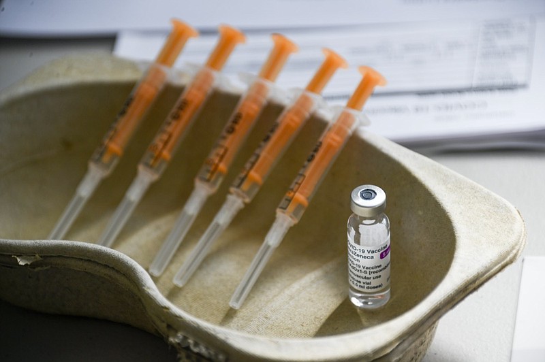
How wide is the small glass vial at (368, 248) from the gripper's point of view?
Answer:
2 cm
Give the 3D distance separating the syringe barrel at (234, 135) and the vial label at (368, 266).
Answer:
10 cm
How much distance separates the camera from the small glass vial at (368, 248)?
Answer:
43 cm
The small glass vial at (368, 248) length?
Answer:
5 cm
If I'm looking through this camera, how far away is the syringe barrel at (234, 135)?
Answer:
50 cm
